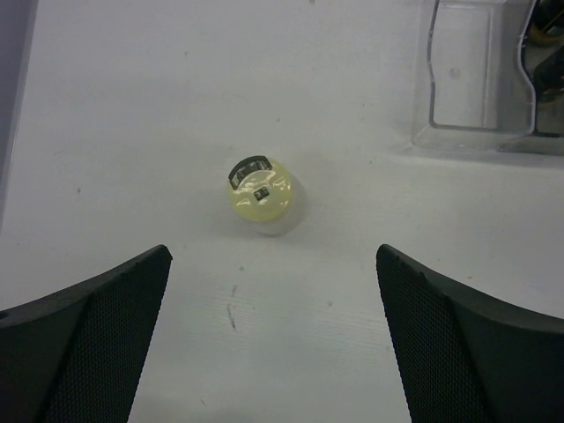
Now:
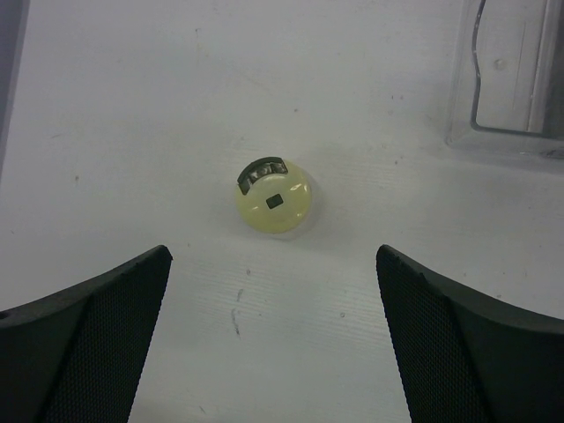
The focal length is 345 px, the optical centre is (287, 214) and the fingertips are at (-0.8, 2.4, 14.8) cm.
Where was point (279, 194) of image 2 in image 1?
[266, 187]
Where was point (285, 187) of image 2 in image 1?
[271, 181]
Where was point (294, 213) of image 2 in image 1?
[280, 203]
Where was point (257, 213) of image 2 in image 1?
[247, 206]
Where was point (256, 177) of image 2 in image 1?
[245, 173]
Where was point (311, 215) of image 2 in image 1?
[296, 212]
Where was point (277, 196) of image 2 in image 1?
[263, 189]
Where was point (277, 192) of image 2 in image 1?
[263, 185]
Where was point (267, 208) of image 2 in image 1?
[255, 200]
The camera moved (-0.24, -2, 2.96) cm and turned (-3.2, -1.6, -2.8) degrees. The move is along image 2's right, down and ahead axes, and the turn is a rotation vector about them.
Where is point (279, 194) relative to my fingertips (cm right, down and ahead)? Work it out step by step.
Match in image 1: (266, 187)
Lens distortion: small
Without the rotation = (266, 187) rotated by (3.2, 1.6, 2.8) degrees = (277, 167)
Disparity in y = 167 - 194 = -27 px
Pixels from centre = 167 - 214 = -47 px
Depth = (focal length · move down - pixels from centre · move ahead) / disparity = (345 · (-2) - (-47) · 2.96) / (-27) = (-690 - (-139.12)) / (-27) = -550.88 / (-27) = 20.4 cm
Right of the camera = (x - centre x) · depth / focal length = (279 - 287) · 20.4 / 345 = -0.5 cm
Down from the camera = (y - centre y) · depth / focal length = (194 - 214) · 20.4 / 345 = -1.2 cm
Offset = (right, down, depth) - fingertips = (-0.5, -1.2, 20.4) - (-0.8, 2.4, 14.8) = (0.3, -3.6, 5.6) cm
Is that point where the fingertips would close? no
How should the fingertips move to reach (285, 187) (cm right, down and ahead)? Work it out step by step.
Match in image 1: (271, 181)
Lens distortion: small
Without the rotation = (271, 181) rotated by (3.2, 1.6, 2.8) degrees = (283, 161)
Disparity in y = 161 - 187 = -26 px
Pixels from centre = 161 - 214 = -53 px
Depth = (focal length · move down - pixels from centre · move ahead) / disparity = (345 · (-2) - (-53) · 2.96) / (-26) = (-690 - (-156.88)) / (-26) = -533.12 / (-26) = 20.5 cm
Right of the camera = (x - centre x) · depth / focal length = (285 - 287) · 20.5 / 345 = -0.1 cm
Down from the camera = (y - centre y) · depth / focal length = (187 - 214) · 20.5 / 345 = -1.6 cm
Offset = (right, down, depth) - fingertips = (-0.1, -1.6, 20.5) - (-0.8, 2.4, 14.8) = (0.7, -4.0, 5.7) cm
Is that point where the fingertips would close? no
